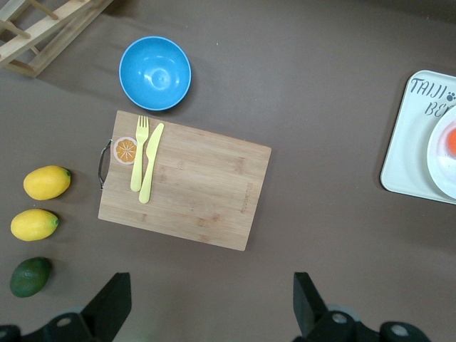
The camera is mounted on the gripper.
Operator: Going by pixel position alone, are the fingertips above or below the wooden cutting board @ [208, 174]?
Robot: below
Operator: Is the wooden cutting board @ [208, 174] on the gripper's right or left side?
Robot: left
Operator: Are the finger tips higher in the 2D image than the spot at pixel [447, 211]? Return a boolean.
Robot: false
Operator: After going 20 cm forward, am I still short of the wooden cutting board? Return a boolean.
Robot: true
